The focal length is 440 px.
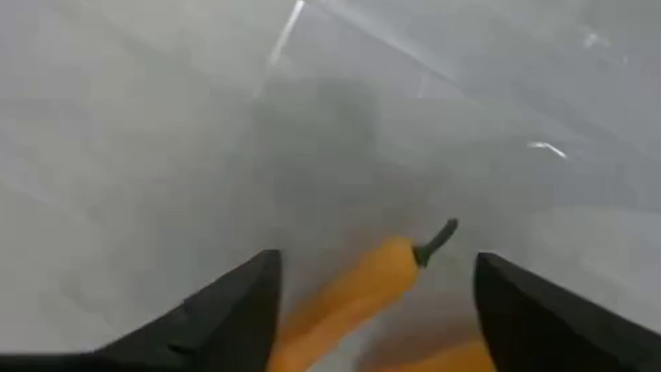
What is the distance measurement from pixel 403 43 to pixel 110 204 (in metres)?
0.084

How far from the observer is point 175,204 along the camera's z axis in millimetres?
112

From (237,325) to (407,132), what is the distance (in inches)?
2.56

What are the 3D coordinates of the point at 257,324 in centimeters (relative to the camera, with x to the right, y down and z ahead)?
(-1.4, 2.6, 8.3)

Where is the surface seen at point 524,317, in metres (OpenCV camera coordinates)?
(0.037, 0.025, 0.082)

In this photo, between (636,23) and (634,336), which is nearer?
(634,336)

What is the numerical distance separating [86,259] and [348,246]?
67 millimetres

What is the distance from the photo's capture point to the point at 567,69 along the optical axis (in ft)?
0.366

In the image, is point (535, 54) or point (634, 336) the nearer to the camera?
point (634, 336)

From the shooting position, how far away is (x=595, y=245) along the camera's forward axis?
4.66 inches

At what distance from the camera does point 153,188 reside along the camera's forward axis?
111 millimetres

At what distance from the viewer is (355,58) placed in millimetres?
109

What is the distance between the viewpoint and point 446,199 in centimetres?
11.5

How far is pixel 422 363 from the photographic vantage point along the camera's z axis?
11.5 cm

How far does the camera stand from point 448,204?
0.377ft

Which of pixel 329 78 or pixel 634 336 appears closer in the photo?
pixel 634 336

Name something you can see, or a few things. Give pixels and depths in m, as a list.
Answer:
- orange chilli (371, 270): 0.103 m

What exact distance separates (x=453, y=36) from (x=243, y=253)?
0.077m
